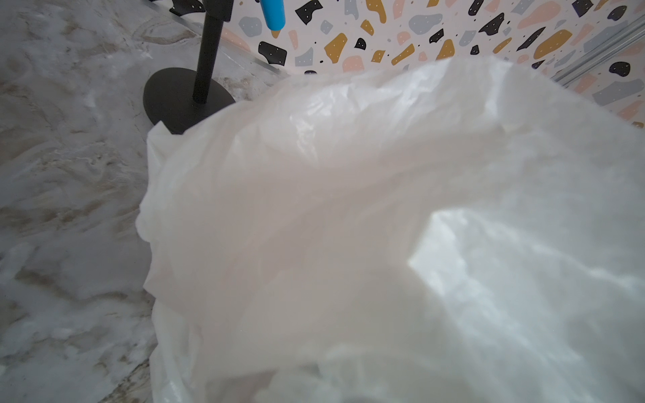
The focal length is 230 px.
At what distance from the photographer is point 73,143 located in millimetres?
218

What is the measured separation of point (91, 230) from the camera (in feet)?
0.664

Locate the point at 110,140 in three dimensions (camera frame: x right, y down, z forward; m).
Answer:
(-0.220, -0.069, 0.236)

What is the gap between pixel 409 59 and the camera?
19.75 inches

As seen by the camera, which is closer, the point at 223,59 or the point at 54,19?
the point at 54,19

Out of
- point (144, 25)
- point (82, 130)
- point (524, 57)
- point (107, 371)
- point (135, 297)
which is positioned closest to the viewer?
point (107, 371)

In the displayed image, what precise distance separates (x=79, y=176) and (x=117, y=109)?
3.33 inches

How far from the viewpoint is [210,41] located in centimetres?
23.0

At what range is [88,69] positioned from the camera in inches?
9.86

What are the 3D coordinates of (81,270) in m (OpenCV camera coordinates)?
(-0.201, 0.047, 0.190)

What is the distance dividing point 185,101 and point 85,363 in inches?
10.34

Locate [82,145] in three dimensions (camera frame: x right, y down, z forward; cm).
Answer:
(-23.3, -6.0, 22.2)

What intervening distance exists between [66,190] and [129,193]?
43 mm

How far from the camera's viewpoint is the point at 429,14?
0.429 m

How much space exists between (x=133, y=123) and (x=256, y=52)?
28.5 cm

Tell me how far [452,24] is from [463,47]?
6.9 cm

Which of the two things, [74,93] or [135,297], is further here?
[74,93]

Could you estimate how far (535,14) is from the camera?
0.453 m

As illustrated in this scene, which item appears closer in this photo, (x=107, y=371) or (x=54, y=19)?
(x=107, y=371)

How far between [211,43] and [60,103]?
15.9 centimetres

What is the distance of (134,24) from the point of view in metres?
0.303

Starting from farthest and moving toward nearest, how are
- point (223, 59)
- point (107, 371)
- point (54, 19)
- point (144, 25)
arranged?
1. point (223, 59)
2. point (144, 25)
3. point (54, 19)
4. point (107, 371)

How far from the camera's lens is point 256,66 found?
410 mm
